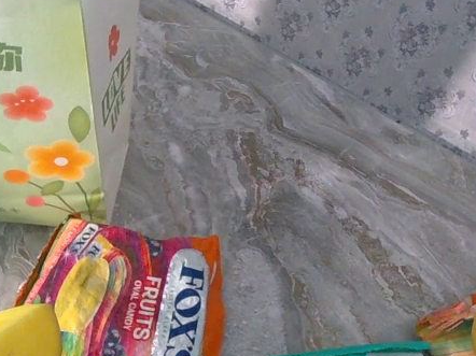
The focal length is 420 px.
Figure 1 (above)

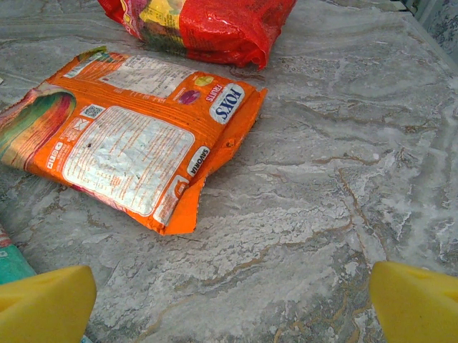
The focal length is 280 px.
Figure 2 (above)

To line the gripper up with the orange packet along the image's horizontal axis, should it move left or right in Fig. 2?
left
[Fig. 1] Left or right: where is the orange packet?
right
